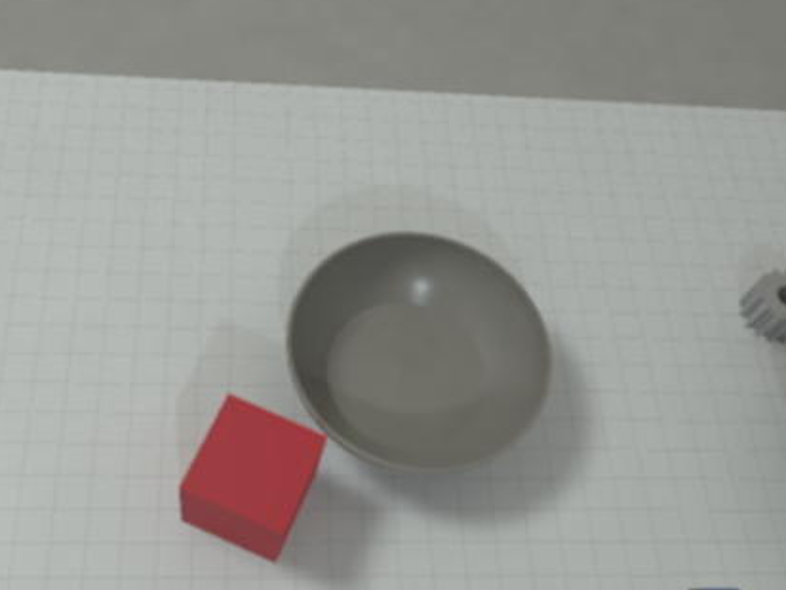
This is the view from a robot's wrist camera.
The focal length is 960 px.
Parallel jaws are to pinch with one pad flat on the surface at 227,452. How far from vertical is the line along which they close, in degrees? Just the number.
0
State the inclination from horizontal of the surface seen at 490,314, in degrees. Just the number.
48
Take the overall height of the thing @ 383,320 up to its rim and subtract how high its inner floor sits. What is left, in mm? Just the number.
26
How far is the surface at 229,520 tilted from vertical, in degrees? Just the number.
1
